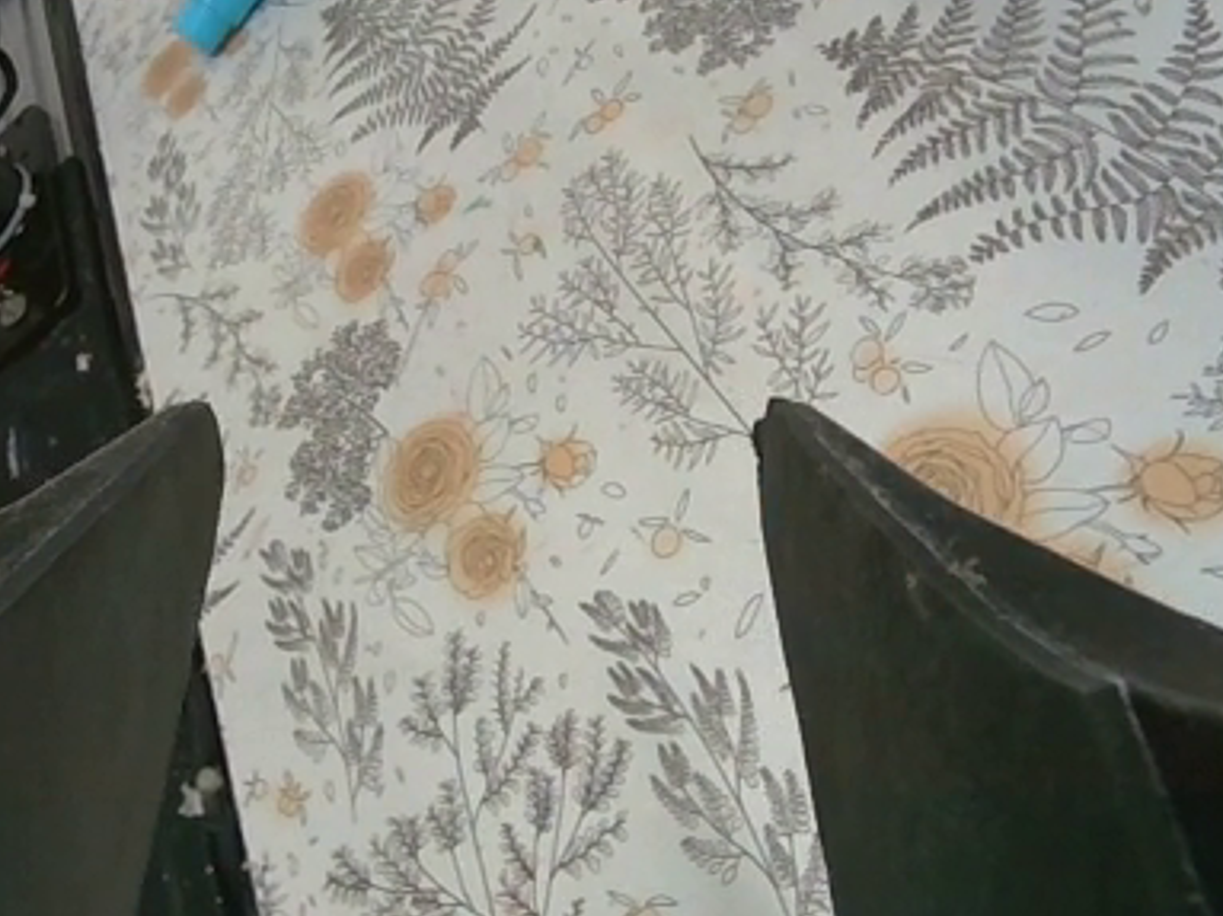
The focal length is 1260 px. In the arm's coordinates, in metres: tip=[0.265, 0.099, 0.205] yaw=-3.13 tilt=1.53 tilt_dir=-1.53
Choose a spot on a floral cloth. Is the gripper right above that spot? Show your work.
Floral cloth: at (1096, 170)
Spot straight below the gripper: (978, 794)
Error right in the image ≈ 0.066 m
Error up in the image ≈ 0.148 m
Image right, in the arm's axes = (cos(yaw), sin(yaw)) = (cos(-3.13), sin(-3.13)) = (-1.000, -0.012)
Image up, in the arm's axes = (-sin(yaw), cos(yaw)) = (0.012, -1.000)
Move = error right · image right + error up · image up = 0.066 · (-1.000, -0.012) + 0.148 · (0.012, -1.000) = (-0.064, -0.149) m
Goal = tip + move = (0.265, 0.099) + (-0.064, -0.149) = (0.201, -0.050) m
Length of the move = √((-0.064)² + (-0.149)²) = 0.162 m
Lined up (within 0.02 m)? 0.162 ≥ 0.02, so no
